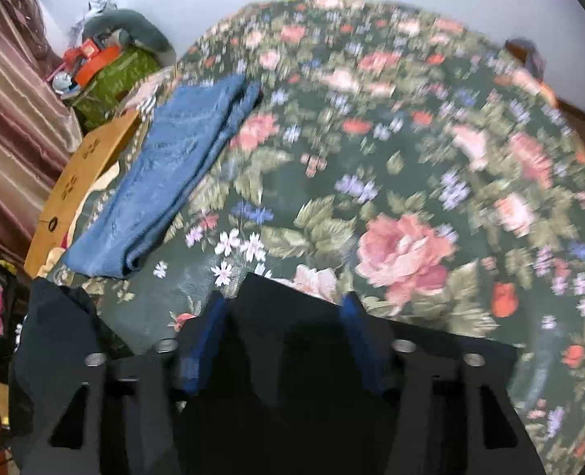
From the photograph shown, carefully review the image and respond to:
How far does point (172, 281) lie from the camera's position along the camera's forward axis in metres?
0.137

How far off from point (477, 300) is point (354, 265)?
0.087 metres

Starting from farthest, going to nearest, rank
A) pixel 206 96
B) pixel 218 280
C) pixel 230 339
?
1. pixel 206 96
2. pixel 218 280
3. pixel 230 339

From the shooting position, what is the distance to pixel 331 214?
15.4 centimetres

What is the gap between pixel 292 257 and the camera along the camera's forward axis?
0.450 feet

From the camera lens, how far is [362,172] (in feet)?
0.586

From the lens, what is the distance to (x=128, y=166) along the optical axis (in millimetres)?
376

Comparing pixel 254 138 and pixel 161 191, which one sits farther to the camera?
pixel 161 191

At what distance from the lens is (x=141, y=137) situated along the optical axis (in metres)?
0.385

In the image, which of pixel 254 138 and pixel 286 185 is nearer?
pixel 286 185

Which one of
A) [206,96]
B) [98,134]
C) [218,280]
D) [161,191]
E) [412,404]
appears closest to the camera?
[412,404]

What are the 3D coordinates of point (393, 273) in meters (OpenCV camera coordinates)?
(0.059, 0.021, 0.136)

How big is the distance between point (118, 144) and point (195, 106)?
339mm

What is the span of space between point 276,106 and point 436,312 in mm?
219

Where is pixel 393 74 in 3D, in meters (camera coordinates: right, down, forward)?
(0.126, -0.199, 0.241)

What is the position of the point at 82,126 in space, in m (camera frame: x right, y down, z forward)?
(-1.354, -0.730, 1.076)

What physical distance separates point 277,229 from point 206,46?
1.628 ft

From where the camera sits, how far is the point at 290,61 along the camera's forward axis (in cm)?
31.2

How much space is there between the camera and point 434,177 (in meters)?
0.167

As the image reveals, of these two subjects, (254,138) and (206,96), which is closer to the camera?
(254,138)

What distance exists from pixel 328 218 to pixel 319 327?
0.225 ft

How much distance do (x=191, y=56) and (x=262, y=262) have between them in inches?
21.30

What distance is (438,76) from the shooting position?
21.1cm
